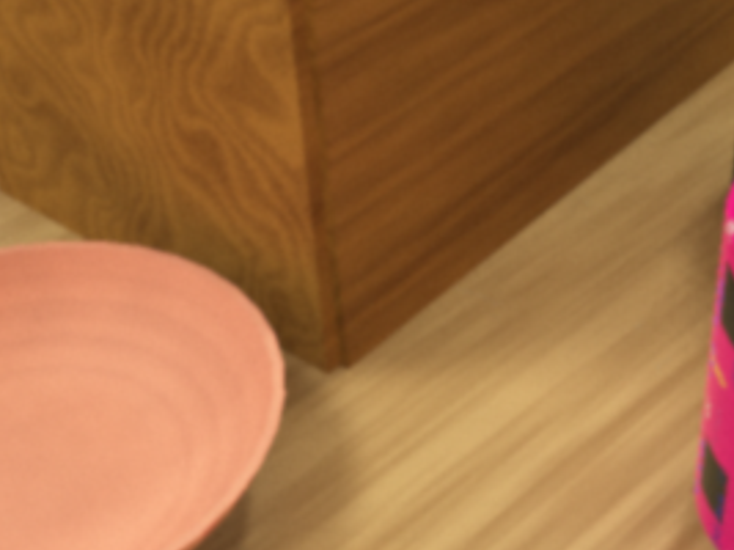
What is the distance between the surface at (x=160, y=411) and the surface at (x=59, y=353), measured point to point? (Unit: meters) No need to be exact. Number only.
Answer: 0.04
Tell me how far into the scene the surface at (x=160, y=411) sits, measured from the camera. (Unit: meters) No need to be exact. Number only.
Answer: 0.42
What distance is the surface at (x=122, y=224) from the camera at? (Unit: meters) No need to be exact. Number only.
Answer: 0.48
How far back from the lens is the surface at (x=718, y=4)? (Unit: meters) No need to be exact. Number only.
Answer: 0.55
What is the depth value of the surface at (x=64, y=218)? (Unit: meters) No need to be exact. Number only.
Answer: 0.51
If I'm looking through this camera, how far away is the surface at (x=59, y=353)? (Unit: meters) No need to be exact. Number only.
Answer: 0.44
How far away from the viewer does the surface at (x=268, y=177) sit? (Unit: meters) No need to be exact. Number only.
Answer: 0.41
